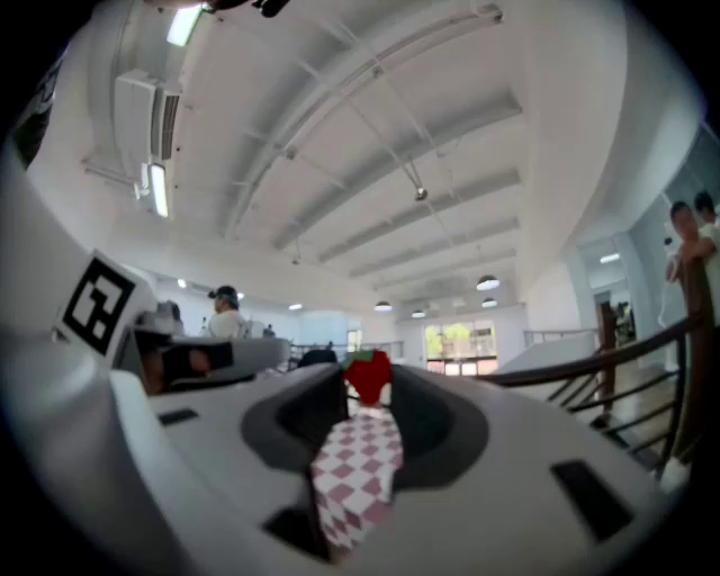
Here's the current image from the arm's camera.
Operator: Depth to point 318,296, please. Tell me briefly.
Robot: About 5.35 metres from the camera.
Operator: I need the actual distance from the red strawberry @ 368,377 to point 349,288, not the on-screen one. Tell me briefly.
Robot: I get 6.07 metres.
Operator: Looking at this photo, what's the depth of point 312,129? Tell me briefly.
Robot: Estimated at 1.67 metres.
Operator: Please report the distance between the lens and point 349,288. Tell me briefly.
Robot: It's 6.15 metres away.
